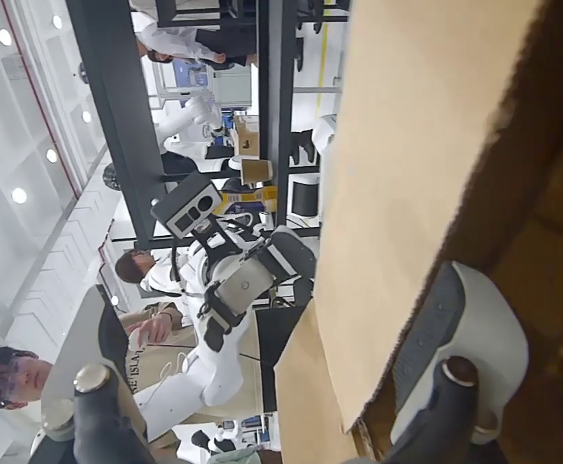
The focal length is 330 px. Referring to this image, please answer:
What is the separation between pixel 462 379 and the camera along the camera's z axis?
7.0cm

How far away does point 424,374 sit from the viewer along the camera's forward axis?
78mm

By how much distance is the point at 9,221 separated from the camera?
4268mm

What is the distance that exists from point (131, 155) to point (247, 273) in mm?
483

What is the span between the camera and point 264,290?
338 millimetres

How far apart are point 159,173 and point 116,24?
13.80 inches

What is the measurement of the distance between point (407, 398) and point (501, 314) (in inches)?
1.24

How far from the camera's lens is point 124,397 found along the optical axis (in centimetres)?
7.6

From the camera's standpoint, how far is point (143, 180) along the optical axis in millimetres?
745

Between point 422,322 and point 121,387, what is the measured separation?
82 mm

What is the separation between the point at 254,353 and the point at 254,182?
0.493 metres

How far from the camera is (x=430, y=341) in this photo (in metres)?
0.084

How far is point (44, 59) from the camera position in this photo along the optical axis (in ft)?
14.193

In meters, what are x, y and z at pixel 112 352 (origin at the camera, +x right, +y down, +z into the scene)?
(-0.049, 0.036, 0.094)

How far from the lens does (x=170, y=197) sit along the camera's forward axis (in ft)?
1.079

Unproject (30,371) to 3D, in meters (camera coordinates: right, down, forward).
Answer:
(-0.814, 0.453, 1.022)

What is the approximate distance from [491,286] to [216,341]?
10.63 inches

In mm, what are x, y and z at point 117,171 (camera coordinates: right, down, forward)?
(-325, -114, 653)
